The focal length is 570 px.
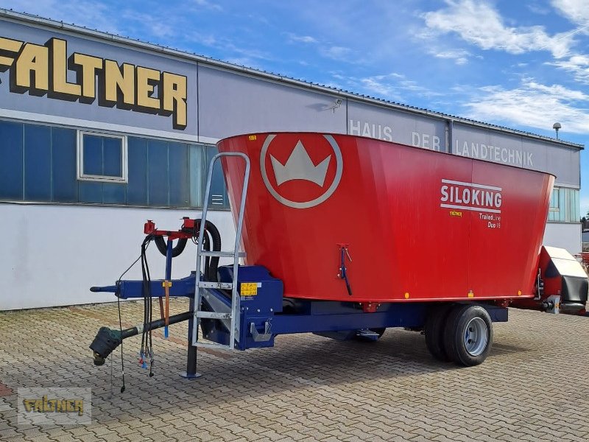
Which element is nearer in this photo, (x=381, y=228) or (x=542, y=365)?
(x=381, y=228)

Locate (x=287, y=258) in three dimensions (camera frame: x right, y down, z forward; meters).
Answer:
(-0.08, 0.42, 6.38)

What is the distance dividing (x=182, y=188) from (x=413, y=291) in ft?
27.6

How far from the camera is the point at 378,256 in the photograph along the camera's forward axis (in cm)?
641

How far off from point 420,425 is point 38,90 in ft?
33.1

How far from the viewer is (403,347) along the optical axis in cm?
871

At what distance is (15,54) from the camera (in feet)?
37.1

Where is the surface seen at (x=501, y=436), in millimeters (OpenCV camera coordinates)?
(1771, 1846, 4883)

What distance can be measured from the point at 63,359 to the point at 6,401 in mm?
1881

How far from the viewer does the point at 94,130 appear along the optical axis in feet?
40.5

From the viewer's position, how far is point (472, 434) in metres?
4.93

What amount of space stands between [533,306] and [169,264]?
5.50 metres

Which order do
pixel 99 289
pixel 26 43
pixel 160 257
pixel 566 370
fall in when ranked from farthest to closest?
pixel 160 257 > pixel 26 43 > pixel 566 370 > pixel 99 289

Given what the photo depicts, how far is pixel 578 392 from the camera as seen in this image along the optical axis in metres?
6.32

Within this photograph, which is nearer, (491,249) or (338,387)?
(338,387)

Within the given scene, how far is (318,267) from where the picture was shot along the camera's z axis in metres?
6.31

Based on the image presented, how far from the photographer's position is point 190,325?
6.48m

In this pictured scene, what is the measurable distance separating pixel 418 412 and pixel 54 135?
955 centimetres

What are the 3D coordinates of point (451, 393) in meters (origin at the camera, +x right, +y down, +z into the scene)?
(1.71, 1.87, 6.18)

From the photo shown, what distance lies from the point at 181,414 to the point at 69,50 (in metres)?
9.32

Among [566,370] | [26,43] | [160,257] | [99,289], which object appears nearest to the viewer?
[99,289]

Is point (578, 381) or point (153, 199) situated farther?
point (153, 199)

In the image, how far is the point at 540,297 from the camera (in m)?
8.42
